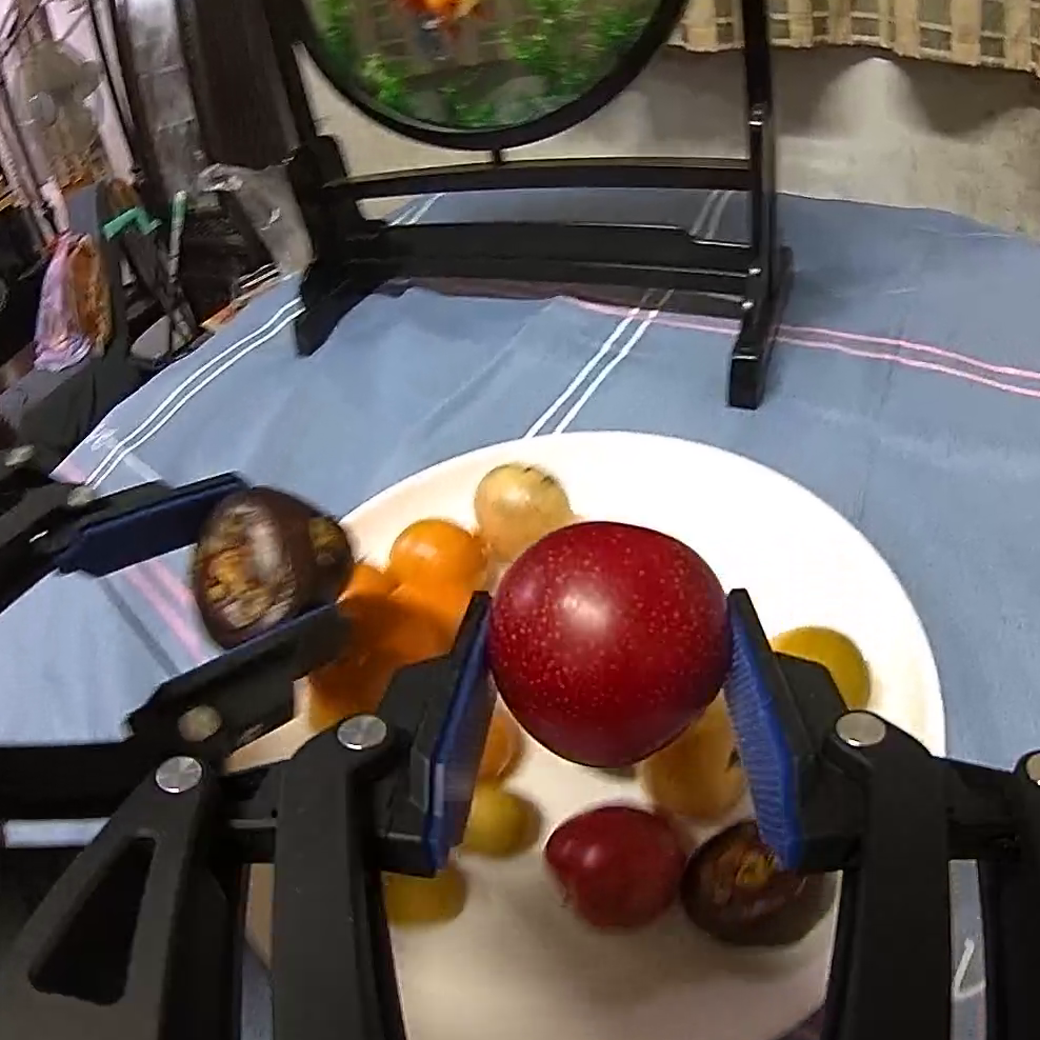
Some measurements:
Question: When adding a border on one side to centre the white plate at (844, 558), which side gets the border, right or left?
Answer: Right.

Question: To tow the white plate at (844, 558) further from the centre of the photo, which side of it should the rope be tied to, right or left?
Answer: Right.

